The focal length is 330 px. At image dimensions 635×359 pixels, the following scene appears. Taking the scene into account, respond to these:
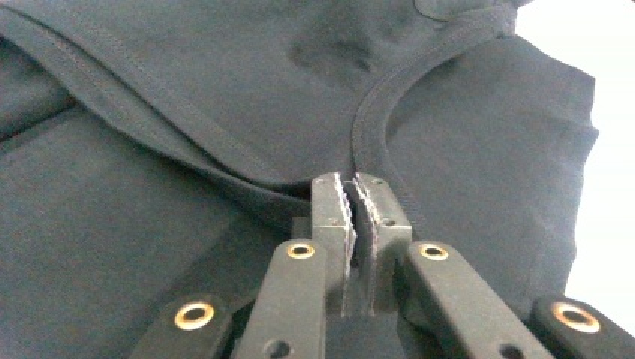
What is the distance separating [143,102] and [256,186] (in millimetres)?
63

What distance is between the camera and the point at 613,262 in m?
0.186

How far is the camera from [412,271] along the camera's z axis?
67 mm

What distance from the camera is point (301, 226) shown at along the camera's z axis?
8.7 centimetres

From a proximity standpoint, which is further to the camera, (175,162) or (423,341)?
(175,162)

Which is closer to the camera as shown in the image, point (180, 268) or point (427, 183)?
point (180, 268)

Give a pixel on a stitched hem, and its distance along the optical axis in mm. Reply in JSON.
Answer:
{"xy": [110, 99], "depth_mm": 130}

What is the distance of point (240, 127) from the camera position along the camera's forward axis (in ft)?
0.465

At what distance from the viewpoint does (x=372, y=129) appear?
16.1cm

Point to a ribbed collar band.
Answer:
[370, 124]

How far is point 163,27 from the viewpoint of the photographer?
15.7cm

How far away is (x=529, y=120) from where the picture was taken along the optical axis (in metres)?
0.196

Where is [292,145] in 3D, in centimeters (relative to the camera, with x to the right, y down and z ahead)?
(-1.1, -1.5, 14.4)

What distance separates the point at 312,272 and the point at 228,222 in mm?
56

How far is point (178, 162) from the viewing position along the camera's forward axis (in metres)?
0.115

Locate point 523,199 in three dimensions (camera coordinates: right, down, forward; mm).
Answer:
(105, 10, 166)

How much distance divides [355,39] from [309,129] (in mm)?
72

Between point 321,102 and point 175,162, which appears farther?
point 321,102

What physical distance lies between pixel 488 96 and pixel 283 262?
0.188 meters
